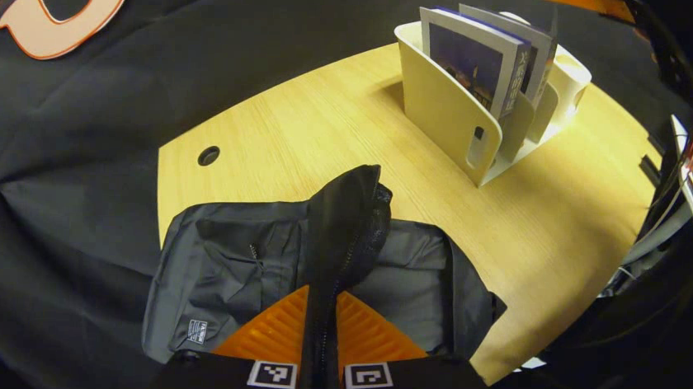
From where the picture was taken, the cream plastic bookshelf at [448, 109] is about 13.4 in away.
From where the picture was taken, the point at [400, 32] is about 13.4 in away.
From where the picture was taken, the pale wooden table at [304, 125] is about 19.8 in away.
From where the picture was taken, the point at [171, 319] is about 9.5 in away.
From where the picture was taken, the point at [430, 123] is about 16.2 in away.
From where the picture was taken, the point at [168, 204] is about 18.3 in away.
